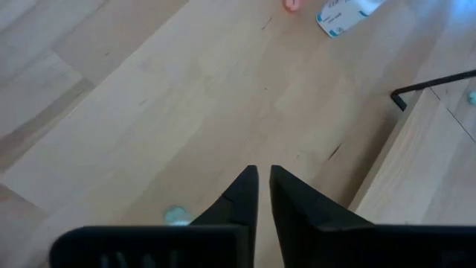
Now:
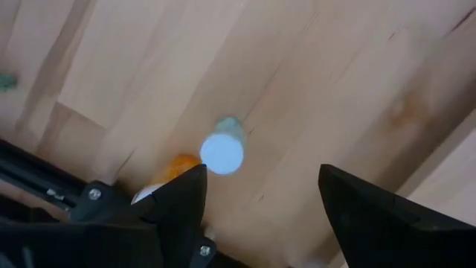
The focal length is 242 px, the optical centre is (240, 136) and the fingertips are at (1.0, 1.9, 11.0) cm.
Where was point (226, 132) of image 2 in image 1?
[182, 218]
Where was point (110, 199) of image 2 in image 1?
out of view
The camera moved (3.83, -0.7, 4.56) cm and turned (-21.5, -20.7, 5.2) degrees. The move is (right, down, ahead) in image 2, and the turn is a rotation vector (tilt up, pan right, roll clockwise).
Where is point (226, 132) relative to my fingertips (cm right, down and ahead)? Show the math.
Match in image 1: (182, 218)
Lens distortion: small
Corrected for the turn = (182, 218) rotated by (21.5, 20.7, -5.2) degrees = (275, 124)
Disparity in x = 275 - 226 = 49 px
Pixels from centre = 275 - 240 = 35 px
Depth = (focal length × move right - pixels from centre × move ahead) / disparity = (242 × 3.83 - 35 × 4.56) / 49 = (926.86 - 159.6) / 49 = 767.26 / 49 = 15.7 cm
Right of the camera = (x - centre x) × depth / focal length = (226 - 240) × 15.7 / 242 = -0.9 cm
Down from the camera = (y - centre y) × depth / focal length = (132 - 136) × 15.7 / 242 = -0.3 cm
Offset = (right, down, depth) - fingertips = (-0.9, -0.3, 15.7) - (1.0, 1.9, 11.0) = (-1.9, -2.2, 4.7) cm
Between the fingers? no
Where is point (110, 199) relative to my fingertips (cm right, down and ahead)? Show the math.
Match in image 1: out of view, so can't triangulate
Depth ≈ 20.2 cm
Right of the camera ≈ -11.0 cm
Down from the camera ≈ 5.3 cm
Offset = (right, down, depth) - fingertips = (-11.0, 5.3, 20.2) - (1.0, 1.9, 11.0) = (-12.0, 3.4, 9.2) cm
Between the fingers? no
